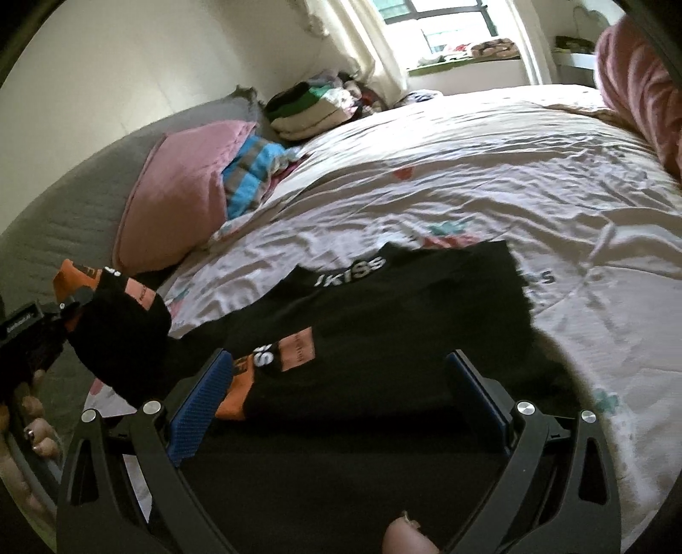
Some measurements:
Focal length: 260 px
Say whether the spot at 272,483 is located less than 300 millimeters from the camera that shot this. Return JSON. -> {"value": true}
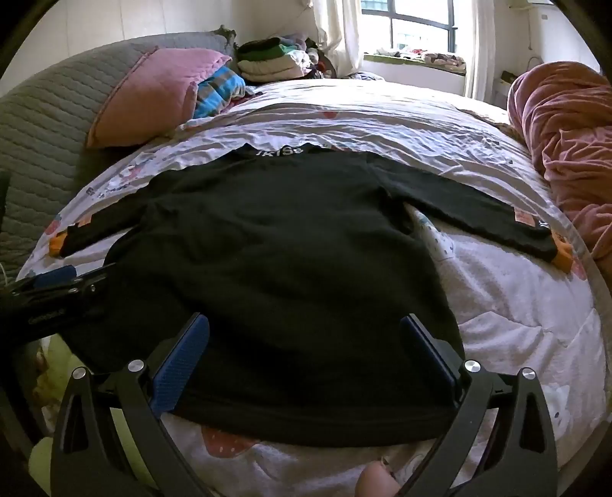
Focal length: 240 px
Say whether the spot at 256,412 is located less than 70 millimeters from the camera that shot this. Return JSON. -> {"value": false}
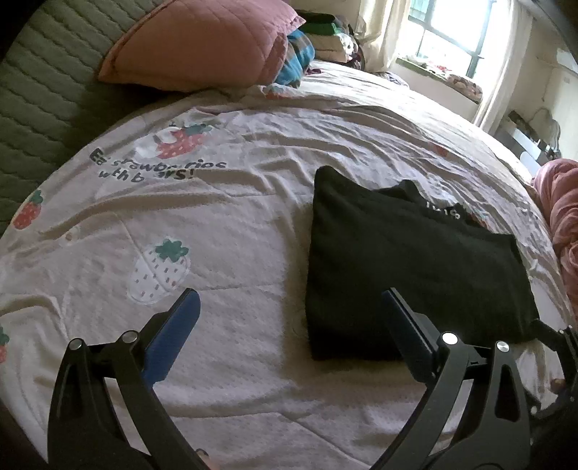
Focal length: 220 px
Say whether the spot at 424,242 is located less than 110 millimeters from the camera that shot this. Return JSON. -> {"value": false}
